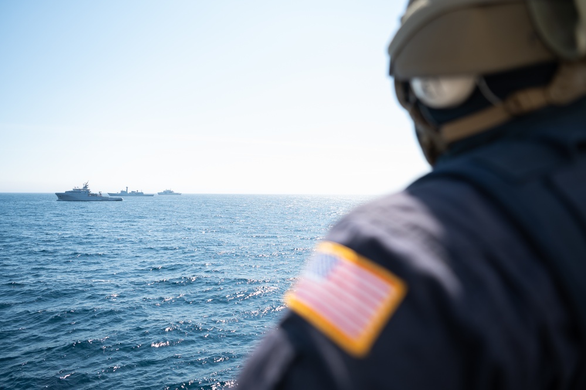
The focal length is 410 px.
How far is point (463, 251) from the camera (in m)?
0.292
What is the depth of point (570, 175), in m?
0.330
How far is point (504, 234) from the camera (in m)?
0.302
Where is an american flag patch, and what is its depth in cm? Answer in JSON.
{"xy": [346, 296], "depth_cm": 30.3}
